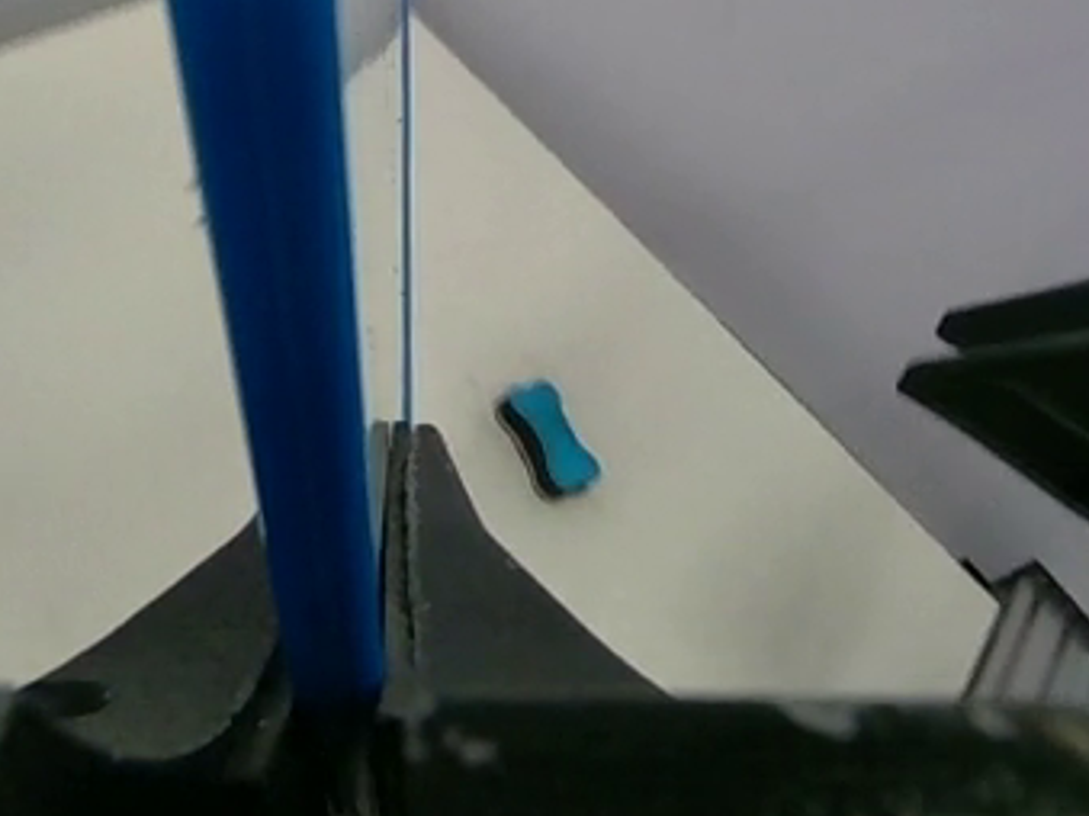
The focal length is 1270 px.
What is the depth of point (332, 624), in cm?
7.6
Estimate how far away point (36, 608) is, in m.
0.57
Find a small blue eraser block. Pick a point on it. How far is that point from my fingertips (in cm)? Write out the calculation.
Where the fingertips would meet: at (384, 452), depth ≈ 14.9 cm
Small blue eraser block: at (566, 467), depth ≈ 74.9 cm
Ahead = object depth - fingertip depth = 74.9 - 14.9 = 60.0 cm
Right of the fingertips ≈ 8.8 cm
Down from the fingertips ≈ 7.8 cm
Distance = √(ahead² + right² + down²) = √(60.0² + 8.8² + 7.8²) = 61.1 cm
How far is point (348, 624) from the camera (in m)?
0.08
